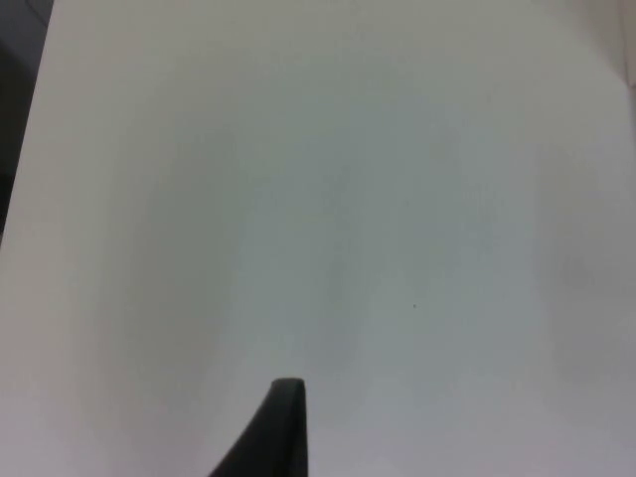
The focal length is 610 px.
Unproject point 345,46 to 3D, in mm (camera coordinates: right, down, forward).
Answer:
(19, -165, 495)

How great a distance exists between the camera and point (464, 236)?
17.14 inches

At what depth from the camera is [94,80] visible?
505 millimetres

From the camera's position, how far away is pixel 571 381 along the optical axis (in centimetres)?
39.8

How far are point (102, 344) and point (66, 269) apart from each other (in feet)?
0.215

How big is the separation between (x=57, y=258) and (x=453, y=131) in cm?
31.1

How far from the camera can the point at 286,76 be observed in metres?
0.491

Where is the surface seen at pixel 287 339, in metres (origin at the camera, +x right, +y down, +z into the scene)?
(-0.024, 0.062, 0.422)

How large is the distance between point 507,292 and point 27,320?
1.117ft

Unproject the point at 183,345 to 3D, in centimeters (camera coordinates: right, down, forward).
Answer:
(-9.7, 6.7, 42.7)

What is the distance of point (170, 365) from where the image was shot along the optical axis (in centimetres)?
42.4

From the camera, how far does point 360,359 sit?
1.358 feet

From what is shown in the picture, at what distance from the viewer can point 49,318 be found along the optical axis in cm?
44.2

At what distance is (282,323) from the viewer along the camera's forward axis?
1.399 ft

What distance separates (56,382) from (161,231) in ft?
0.418

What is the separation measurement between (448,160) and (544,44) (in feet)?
0.409

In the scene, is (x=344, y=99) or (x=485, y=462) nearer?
(x=485, y=462)

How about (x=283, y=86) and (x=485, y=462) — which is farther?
(x=283, y=86)

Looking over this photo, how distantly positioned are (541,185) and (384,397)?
0.190m

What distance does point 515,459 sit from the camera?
385 millimetres

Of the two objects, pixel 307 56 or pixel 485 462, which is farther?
pixel 307 56
